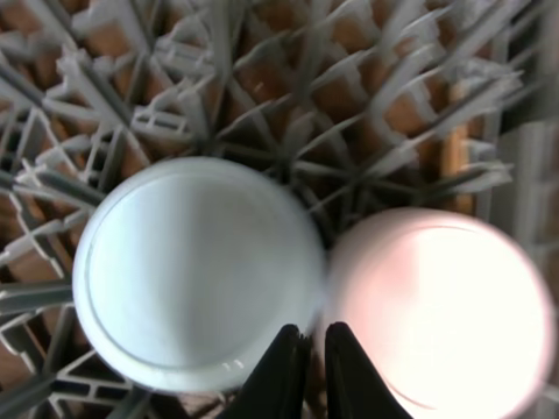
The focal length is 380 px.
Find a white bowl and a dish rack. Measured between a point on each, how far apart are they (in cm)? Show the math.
White bowl: pixel (199, 274), depth ≈ 15.1 cm
Dish rack: pixel (91, 89), depth ≈ 18.1 cm
Gap across the image ≈ 10.4 cm
Depth gap = 18.1 - 15.1 = 3.0 cm
Straight-line distance = sqrt(gap across the image^2 + depth gap^2) = sqrt(10.4^2 + 3.0^2) = 10.8 cm
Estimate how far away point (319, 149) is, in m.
0.261
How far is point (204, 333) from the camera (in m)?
0.150
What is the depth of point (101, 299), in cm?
13.6
